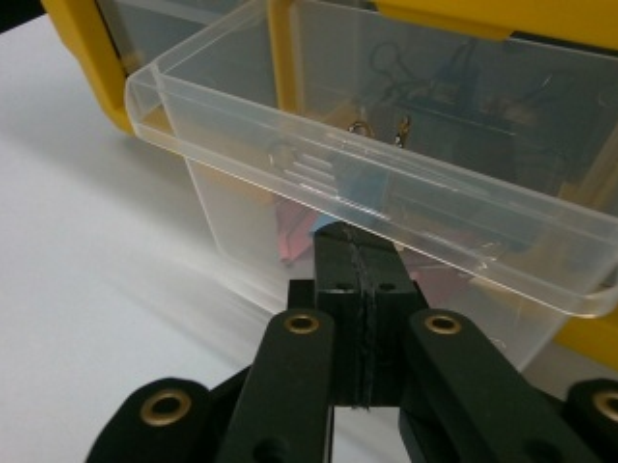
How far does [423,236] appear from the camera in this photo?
8.3 centimetres

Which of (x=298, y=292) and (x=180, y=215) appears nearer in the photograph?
(x=298, y=292)

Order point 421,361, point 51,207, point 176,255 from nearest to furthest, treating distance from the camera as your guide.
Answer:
point 421,361 → point 176,255 → point 51,207

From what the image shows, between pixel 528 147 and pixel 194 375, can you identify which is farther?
pixel 194 375

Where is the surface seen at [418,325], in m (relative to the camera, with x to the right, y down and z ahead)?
(0.019, 0.016, 0.072)

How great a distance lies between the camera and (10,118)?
29.4cm

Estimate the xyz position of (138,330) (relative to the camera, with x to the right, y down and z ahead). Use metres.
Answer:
(-0.073, 0.042, 0.179)

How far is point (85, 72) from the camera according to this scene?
0.767 feet

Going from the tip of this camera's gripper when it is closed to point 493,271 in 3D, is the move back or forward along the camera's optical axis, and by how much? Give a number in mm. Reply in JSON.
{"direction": "back", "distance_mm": 35}

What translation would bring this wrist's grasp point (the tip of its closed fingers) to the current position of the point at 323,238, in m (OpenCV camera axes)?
(-0.006, -0.005, 0.002)

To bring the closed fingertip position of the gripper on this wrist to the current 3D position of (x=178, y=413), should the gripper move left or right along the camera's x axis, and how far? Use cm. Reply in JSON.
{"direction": "left", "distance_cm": 2.7}

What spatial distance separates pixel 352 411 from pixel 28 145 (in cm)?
26.1

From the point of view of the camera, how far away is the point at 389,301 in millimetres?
80

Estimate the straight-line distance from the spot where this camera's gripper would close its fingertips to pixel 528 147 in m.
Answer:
0.07

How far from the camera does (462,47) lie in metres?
0.12

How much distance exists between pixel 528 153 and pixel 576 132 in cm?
1.6

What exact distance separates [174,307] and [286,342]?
0.13 m

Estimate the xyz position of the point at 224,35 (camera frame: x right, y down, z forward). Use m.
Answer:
(-0.027, -0.064, 0.136)

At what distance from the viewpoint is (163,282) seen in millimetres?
194

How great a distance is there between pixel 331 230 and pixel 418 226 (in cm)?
4.2

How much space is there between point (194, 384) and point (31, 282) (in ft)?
0.59

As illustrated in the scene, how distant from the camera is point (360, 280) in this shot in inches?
3.37

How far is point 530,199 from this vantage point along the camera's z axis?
0.220 ft

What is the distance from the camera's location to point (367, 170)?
0.267ft

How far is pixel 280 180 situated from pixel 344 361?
0.137 ft

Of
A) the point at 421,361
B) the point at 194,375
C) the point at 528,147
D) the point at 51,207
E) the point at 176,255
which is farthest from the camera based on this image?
the point at 51,207

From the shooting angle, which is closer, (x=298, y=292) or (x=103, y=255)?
(x=298, y=292)
